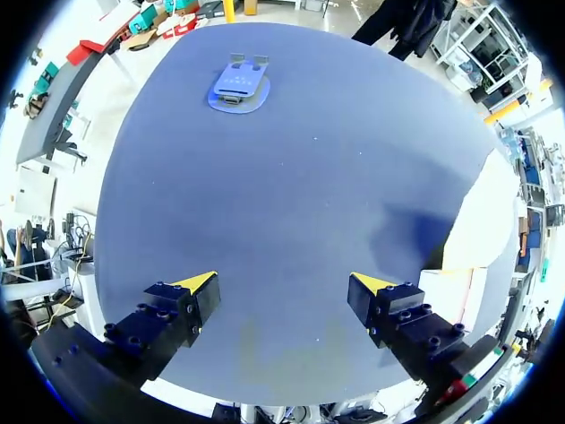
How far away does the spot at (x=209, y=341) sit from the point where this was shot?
~18.6 cm
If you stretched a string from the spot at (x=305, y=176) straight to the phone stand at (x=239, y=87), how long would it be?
~14.7 cm
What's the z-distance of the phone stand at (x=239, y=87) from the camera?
~20.3 cm
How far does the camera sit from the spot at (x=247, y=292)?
~19.7 cm
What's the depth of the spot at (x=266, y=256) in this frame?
~20.3 cm
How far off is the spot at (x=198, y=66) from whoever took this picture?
~22.3 cm
